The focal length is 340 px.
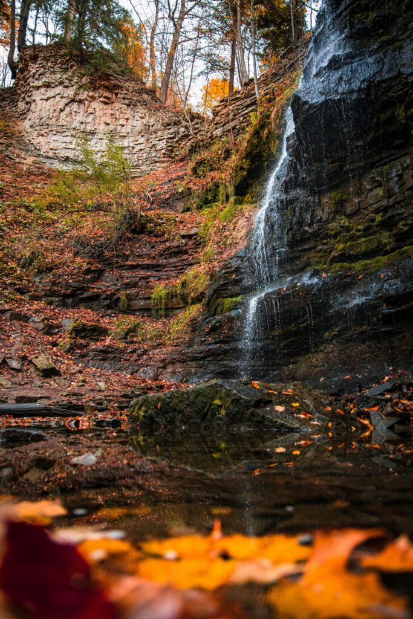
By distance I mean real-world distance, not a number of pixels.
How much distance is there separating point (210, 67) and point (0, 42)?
17.9 meters

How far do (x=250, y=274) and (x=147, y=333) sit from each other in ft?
12.5

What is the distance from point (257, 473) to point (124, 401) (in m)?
5.06

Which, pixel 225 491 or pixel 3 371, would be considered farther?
pixel 3 371

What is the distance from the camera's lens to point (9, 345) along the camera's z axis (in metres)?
8.69

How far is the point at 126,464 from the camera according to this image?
285 centimetres

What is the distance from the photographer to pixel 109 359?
10.1m

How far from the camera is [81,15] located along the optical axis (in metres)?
20.6

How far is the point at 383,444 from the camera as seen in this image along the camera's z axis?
353 cm

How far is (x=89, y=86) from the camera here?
67.7 feet

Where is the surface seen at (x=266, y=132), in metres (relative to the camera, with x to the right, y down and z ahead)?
(2.31, -6.75, 13.02)

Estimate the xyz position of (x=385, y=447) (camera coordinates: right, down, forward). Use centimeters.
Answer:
(176, 136, 335)

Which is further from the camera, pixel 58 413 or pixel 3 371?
pixel 3 371

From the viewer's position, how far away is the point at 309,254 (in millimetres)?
9875

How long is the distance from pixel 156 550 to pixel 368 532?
0.74 meters

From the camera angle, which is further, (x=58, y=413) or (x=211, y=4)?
(x=211, y=4)

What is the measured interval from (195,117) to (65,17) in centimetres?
981

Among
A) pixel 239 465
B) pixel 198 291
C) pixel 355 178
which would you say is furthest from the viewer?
pixel 198 291

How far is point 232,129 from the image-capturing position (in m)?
17.3

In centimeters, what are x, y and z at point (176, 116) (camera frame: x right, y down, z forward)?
(-187, -1194, 2108)

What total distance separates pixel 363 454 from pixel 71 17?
91.8 feet

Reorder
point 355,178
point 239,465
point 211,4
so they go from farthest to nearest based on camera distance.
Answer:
point 211,4, point 355,178, point 239,465

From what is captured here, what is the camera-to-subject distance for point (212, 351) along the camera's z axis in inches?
373
